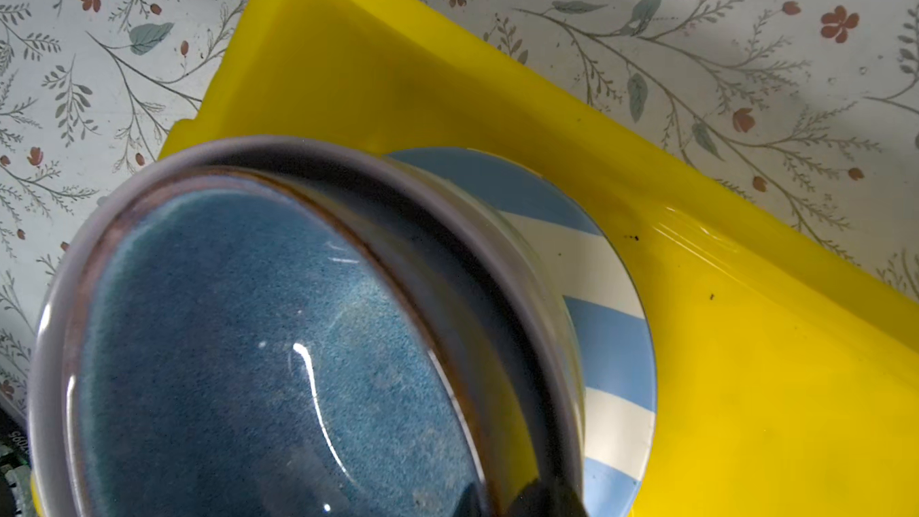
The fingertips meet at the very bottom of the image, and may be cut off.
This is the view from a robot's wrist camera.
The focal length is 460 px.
How far does the arm still need to advance before the fingertips are even with the lilac bowl @ 43,401? Tell me briefly. -> Estimated 3.1 cm.
